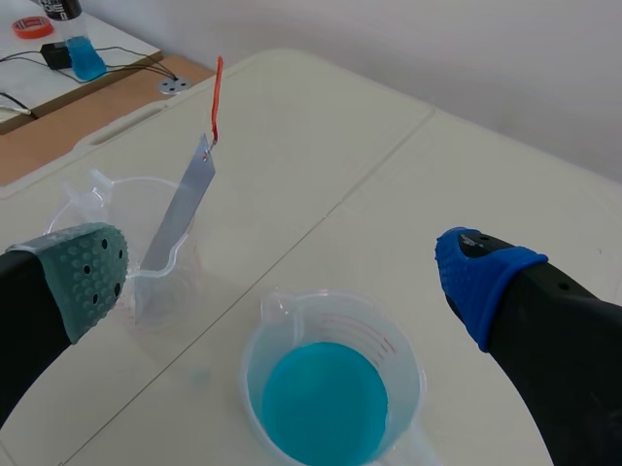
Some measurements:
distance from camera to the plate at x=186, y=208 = 9.2 inches
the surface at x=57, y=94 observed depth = 32.5 inches
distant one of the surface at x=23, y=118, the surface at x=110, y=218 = the surface at x=23, y=118
